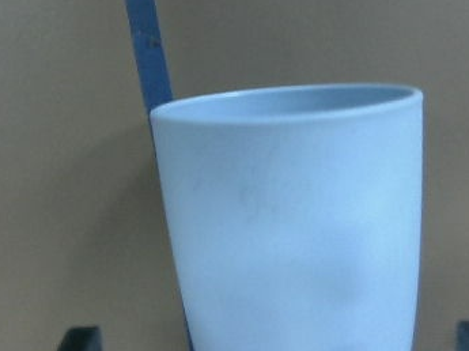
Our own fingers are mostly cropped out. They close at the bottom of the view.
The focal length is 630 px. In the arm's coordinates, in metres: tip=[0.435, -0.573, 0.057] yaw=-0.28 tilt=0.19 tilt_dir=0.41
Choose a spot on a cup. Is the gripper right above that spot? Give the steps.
Cup: at (294, 182)
Going straight down, the gripper lands at: (275, 343)
Gap right in the image ~ 0.004 m
Gap up in the image ~ 0.041 m
Image right, in the arm's axes = (cos(yaw), sin(yaw)) = (cos(-0.28), sin(-0.28)) = (0.961, -0.276)
Image up, in the arm's axes = (-sin(yaw), cos(yaw)) = (0.276, 0.961)
Move = gap right * image right + gap up * image up = 0.004 * (0.961, -0.276) + 0.041 * (0.276, 0.961) = (0.015, 0.038) m
Goal = tip + move = (0.435, -0.573) + (0.015, 0.038) = (0.450, -0.535) m
Distance to move = sqrt(0.015**2 + 0.038**2) = 0.041 m
Lined up (within 0.02 m)? 0.041 >= 0.02, so no
